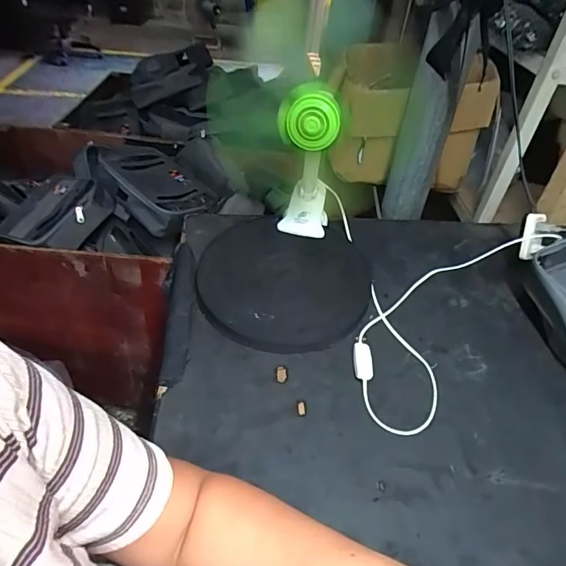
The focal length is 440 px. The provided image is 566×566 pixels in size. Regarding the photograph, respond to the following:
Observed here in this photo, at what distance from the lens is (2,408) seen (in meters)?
0.21

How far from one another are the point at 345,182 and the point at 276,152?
0.834ft

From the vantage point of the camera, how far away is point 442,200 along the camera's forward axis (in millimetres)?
1541

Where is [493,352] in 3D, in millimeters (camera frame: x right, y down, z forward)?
(321, 107, 668)

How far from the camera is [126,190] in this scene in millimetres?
1063

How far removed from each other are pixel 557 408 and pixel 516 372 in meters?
0.07

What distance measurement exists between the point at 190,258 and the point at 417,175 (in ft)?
2.21

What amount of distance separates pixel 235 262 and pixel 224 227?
0.12m

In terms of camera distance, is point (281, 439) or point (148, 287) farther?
point (148, 287)

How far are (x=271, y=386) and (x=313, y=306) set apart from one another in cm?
15.1

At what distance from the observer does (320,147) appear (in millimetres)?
636

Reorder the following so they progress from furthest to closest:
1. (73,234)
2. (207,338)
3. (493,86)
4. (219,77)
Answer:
(219,77) → (493,86) → (73,234) → (207,338)

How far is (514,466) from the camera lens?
1.735 feet

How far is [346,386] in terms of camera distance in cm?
59.3

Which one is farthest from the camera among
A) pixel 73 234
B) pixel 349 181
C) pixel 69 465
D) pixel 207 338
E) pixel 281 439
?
pixel 349 181

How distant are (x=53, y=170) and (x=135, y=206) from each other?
56.5 centimetres

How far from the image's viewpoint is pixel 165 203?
105.9 centimetres

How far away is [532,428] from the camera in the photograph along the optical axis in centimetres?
57.4

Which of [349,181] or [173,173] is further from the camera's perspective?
[349,181]

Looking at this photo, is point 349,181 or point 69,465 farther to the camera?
point 349,181

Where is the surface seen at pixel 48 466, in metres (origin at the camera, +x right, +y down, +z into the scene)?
(-0.122, 0.095, 0.227)

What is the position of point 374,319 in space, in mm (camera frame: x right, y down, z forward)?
(142, 57, 681)

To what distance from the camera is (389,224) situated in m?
0.88
